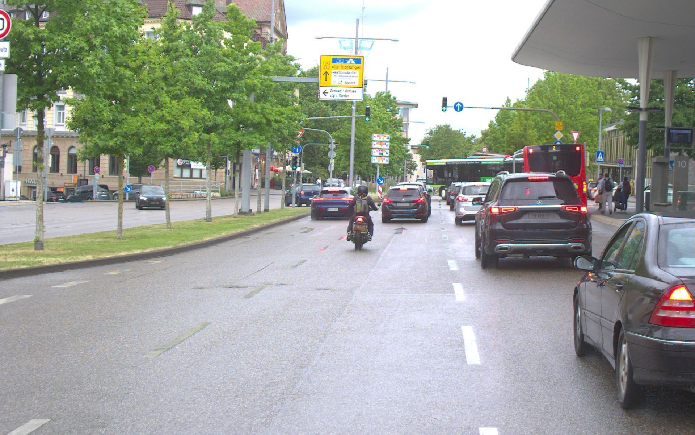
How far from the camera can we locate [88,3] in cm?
2535

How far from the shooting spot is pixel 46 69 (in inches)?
1021

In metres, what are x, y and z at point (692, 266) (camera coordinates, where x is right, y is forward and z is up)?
(2.60, 9.28, -0.40)

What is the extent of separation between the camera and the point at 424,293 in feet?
61.3

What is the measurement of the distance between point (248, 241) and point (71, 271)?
11791 millimetres

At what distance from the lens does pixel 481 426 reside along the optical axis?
8377 mm

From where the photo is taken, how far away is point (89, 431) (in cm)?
815

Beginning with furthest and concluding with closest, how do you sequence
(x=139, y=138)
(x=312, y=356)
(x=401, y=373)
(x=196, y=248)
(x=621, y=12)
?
(x=621, y=12) > (x=139, y=138) > (x=196, y=248) > (x=312, y=356) > (x=401, y=373)

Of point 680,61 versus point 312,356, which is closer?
point 312,356

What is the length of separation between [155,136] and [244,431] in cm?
3084

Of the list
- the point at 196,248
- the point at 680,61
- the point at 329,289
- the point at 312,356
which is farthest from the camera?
the point at 680,61

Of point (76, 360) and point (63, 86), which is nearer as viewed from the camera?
point (76, 360)

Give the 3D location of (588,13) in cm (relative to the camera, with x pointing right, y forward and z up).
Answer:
(881, 4486, 717)

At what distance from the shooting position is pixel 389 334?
13.6m

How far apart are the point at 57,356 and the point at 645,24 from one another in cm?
3648

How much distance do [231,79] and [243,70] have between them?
998 mm

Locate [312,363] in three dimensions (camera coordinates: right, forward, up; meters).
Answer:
(-0.30, 11.51, -1.38)

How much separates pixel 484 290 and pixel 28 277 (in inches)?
325

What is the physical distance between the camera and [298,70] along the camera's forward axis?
55798 millimetres

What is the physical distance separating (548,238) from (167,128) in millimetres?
13722

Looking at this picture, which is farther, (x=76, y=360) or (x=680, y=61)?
(x=680, y=61)

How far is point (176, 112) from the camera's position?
33027 mm

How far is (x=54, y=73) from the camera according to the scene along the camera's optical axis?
2614 cm
